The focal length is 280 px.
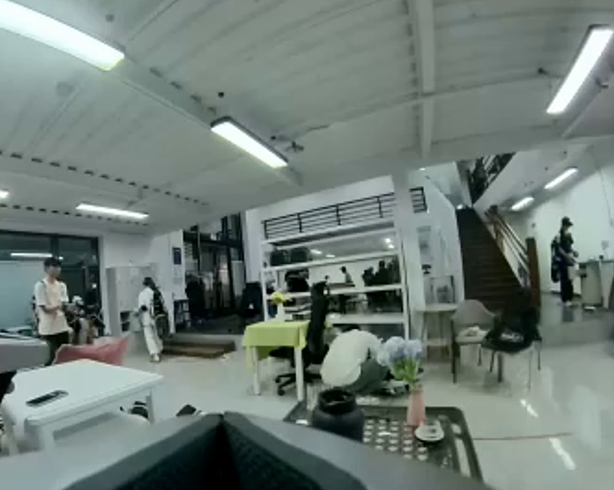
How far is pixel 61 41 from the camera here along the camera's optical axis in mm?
901

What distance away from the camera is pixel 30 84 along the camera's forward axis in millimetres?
1297

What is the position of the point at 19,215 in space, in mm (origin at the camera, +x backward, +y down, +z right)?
(-3037, -666, -4609)

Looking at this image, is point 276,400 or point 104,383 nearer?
point 104,383

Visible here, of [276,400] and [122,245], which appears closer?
[276,400]

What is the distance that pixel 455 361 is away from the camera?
3027mm

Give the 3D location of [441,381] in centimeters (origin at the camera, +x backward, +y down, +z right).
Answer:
(-267.6, 132.9, 143.2)

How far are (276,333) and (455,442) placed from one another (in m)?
2.013

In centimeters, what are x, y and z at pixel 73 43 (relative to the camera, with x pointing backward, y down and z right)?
(-94.6, -109.7, -108.0)

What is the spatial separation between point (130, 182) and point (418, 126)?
3.849 metres

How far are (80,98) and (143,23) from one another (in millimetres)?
930

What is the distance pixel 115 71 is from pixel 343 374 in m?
2.856

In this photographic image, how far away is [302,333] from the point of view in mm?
2537

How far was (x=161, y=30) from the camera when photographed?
56.70 inches

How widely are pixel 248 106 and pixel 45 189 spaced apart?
309.3 cm

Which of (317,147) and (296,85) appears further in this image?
(317,147)

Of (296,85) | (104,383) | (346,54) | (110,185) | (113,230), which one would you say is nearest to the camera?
(104,383)

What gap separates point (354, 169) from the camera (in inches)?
171.27

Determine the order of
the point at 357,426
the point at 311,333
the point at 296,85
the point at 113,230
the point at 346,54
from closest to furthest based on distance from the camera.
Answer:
the point at 357,426 < the point at 346,54 < the point at 296,85 < the point at 311,333 < the point at 113,230

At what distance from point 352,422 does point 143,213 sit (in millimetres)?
4540

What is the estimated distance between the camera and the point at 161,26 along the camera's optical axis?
4.636ft

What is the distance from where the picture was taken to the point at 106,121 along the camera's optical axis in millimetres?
2063

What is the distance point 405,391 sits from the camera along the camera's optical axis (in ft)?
8.044
